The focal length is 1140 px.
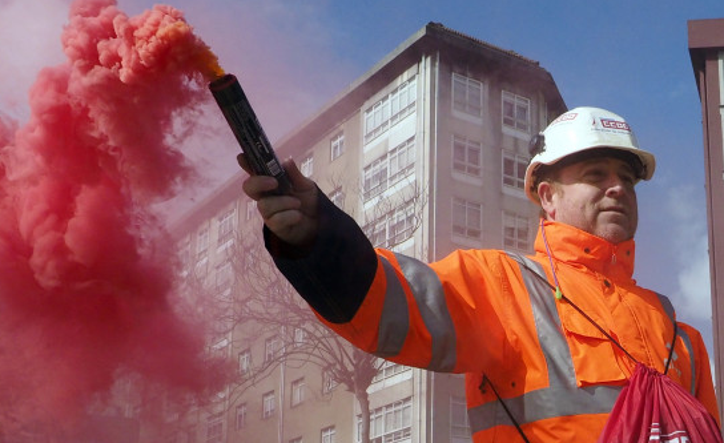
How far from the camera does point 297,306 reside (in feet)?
88.8

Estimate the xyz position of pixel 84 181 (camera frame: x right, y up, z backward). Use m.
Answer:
(-3.72, 0.54, -15.13)

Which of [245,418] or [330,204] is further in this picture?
[245,418]

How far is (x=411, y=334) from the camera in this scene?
300 cm

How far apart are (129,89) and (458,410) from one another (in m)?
22.1

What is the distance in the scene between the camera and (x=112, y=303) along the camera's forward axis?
1680 cm

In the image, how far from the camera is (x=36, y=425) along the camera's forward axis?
20119 mm

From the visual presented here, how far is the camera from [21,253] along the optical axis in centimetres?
1592

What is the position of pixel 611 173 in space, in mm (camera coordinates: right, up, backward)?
(807, 155, -3723)

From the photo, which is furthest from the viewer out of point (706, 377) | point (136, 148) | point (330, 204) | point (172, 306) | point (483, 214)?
point (483, 214)

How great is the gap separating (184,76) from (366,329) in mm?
9979

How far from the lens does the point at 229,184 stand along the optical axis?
30695 millimetres

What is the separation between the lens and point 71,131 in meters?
14.8

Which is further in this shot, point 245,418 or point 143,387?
point 245,418

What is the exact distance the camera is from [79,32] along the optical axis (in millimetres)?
12610

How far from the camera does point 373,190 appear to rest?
1305 inches

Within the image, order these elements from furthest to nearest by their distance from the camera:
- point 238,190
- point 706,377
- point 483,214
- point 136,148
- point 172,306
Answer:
point 483,214
point 238,190
point 172,306
point 136,148
point 706,377

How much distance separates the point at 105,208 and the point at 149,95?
2370 mm

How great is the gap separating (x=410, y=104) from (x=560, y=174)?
3184 centimetres

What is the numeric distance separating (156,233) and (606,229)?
1352cm

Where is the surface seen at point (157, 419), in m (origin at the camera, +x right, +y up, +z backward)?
(-4.89, -4.75, -27.03)

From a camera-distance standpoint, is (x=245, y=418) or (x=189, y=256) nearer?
(x=189, y=256)

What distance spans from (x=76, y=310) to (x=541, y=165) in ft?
45.1
